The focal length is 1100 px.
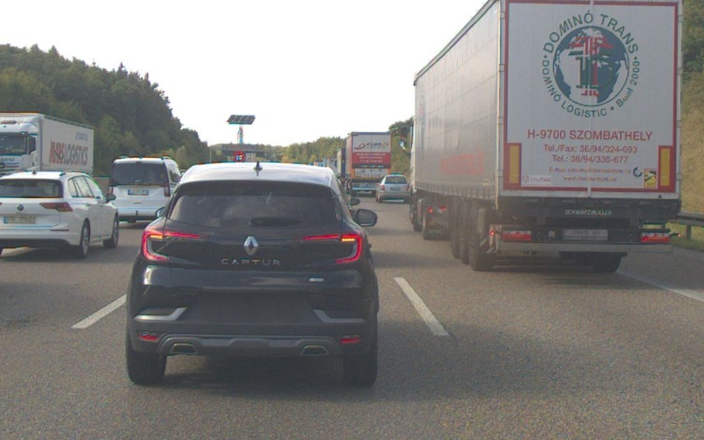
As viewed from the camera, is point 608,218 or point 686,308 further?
point 608,218

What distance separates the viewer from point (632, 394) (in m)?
7.85

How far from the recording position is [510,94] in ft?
48.8

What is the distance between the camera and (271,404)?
7222 mm

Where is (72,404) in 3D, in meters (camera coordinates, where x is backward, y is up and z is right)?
(-7.24, -1.15, -1.83)

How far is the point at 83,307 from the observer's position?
12388 mm

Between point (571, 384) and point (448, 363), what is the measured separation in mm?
1168

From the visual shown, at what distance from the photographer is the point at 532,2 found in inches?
581

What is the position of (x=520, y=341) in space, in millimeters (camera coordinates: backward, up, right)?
(-10306, -1072, 1566)

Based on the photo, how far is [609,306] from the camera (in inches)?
517

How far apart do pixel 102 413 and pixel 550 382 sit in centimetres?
330

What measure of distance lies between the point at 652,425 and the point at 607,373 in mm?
1857

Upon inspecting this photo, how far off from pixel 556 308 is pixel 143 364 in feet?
21.5

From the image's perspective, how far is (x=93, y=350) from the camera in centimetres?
948

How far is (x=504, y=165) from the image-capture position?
1490cm

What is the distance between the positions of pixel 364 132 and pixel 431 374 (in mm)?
61471

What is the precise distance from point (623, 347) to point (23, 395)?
528 cm

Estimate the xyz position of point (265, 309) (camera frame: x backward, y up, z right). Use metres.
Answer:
(-7.35, -0.56, -0.58)

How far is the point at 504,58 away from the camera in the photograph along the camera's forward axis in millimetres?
14827

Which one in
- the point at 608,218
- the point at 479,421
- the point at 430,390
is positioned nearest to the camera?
the point at 479,421

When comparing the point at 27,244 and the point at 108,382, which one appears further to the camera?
the point at 27,244

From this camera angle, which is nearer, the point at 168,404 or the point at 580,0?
the point at 168,404

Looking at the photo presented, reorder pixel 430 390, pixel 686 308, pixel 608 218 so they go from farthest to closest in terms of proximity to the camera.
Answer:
1. pixel 608 218
2. pixel 686 308
3. pixel 430 390
